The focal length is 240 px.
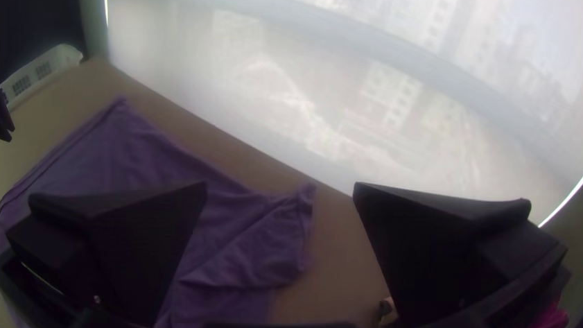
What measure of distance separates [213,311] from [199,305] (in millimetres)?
17

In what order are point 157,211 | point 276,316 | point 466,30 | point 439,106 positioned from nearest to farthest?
1. point 157,211
2. point 276,316
3. point 466,30
4. point 439,106

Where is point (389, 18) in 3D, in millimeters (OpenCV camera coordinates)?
(184, -255, 346)

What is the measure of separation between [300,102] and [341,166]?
0.688 feet

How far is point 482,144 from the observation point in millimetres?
405

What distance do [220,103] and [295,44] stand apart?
342mm

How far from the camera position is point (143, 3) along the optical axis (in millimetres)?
573

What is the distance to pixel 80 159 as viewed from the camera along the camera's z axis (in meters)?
0.304

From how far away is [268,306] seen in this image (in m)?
0.250

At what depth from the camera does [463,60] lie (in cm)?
32.7

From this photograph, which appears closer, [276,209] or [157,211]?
[157,211]

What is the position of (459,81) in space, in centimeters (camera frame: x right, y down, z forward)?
(32.9, -14.4, 35.6)

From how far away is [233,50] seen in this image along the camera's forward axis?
1.822ft

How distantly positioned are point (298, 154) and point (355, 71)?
0.311 meters

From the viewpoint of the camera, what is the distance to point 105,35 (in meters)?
0.817

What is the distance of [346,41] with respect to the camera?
0.418 m

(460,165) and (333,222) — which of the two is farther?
(460,165)

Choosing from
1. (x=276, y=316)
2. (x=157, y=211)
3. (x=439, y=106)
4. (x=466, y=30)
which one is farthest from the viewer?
(x=439, y=106)

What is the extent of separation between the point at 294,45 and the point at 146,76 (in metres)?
0.708

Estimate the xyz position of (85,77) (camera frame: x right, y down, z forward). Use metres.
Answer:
(-0.579, -0.215, 0.447)

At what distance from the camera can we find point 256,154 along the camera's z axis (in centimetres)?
40.1

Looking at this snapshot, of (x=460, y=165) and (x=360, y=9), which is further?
(x=460, y=165)

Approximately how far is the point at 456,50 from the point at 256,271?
0.482 meters
